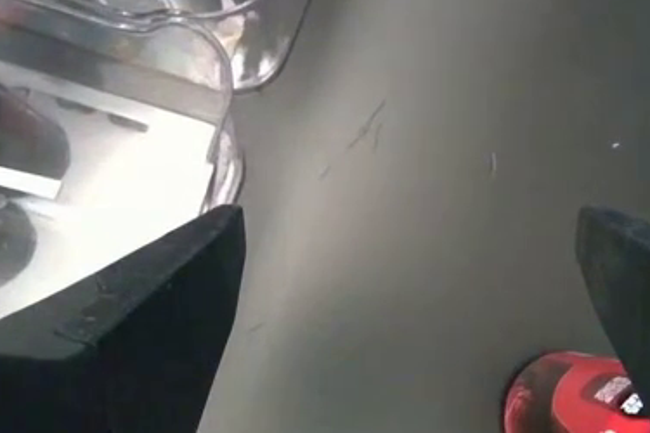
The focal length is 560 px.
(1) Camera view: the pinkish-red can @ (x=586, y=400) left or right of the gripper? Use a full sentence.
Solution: To bring the tool in line with the pinkish-red can @ (x=586, y=400), nudge it right.
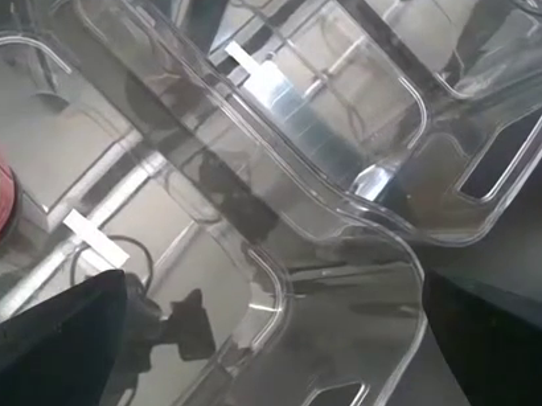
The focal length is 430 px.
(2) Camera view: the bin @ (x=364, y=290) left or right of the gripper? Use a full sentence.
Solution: To bring the tool in line with the bin @ (x=364, y=290), nudge it right.
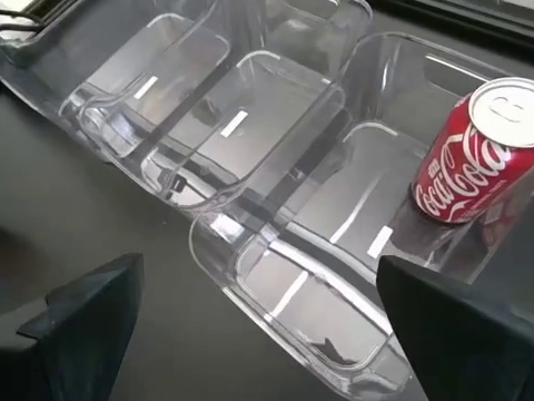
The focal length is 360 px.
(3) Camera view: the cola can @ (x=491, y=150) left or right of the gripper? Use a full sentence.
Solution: To bring the tool in line with the cola can @ (x=491, y=150), nudge it right.
